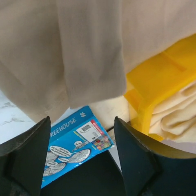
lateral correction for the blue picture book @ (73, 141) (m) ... left: 0.014
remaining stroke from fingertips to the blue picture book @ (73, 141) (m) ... 0.025
